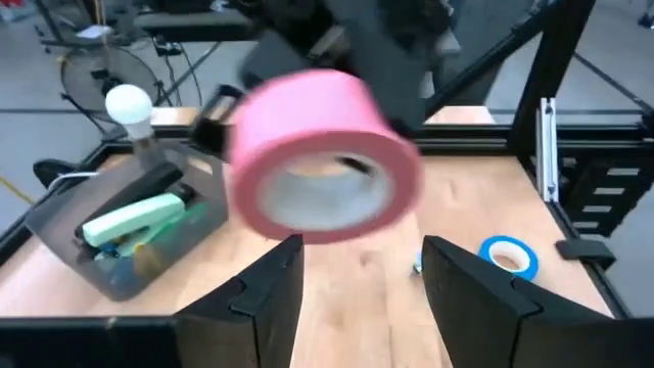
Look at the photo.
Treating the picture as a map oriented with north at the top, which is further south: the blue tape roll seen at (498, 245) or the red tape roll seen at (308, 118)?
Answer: The blue tape roll.
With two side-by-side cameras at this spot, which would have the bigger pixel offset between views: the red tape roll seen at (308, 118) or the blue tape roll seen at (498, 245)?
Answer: The red tape roll.
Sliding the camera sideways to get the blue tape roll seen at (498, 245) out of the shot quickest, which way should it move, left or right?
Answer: Left.
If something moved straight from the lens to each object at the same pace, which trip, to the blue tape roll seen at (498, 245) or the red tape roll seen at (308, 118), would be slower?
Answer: The blue tape roll.
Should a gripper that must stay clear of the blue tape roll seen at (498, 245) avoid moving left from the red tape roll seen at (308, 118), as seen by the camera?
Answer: No.
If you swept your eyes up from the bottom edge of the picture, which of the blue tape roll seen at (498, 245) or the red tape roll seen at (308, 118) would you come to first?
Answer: The blue tape roll.
